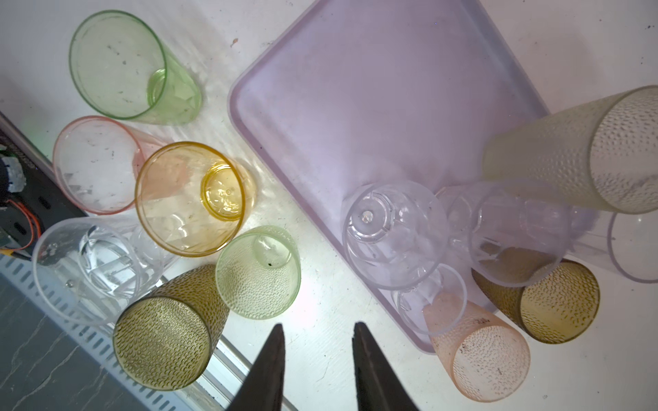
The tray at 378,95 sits 0.237 meters from the gripper's fingertips.
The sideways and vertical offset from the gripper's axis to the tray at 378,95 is 0.063 meters to the right and 0.076 meters up.
